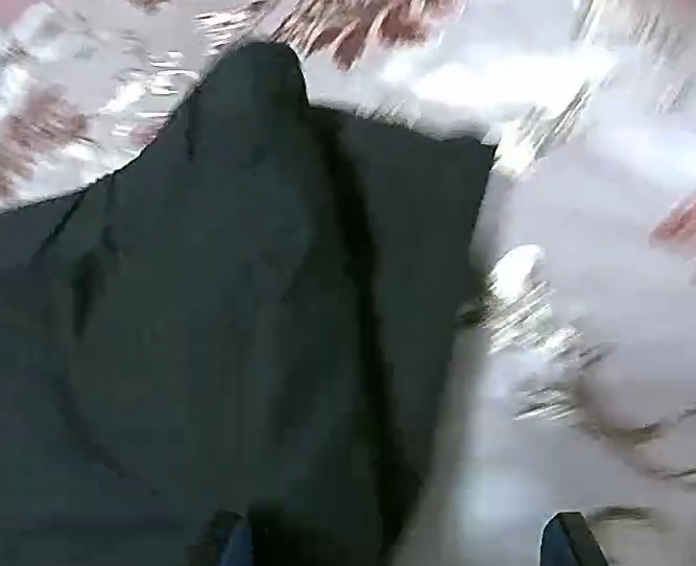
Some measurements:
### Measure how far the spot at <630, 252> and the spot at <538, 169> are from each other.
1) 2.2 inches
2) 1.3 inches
1

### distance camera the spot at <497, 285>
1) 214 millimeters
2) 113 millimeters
1

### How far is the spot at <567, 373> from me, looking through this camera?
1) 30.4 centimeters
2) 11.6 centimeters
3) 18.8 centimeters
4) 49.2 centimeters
3

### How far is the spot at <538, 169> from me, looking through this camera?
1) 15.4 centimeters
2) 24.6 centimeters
2

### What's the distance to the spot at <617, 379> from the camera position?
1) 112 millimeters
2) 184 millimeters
2

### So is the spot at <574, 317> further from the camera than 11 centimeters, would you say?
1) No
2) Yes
2

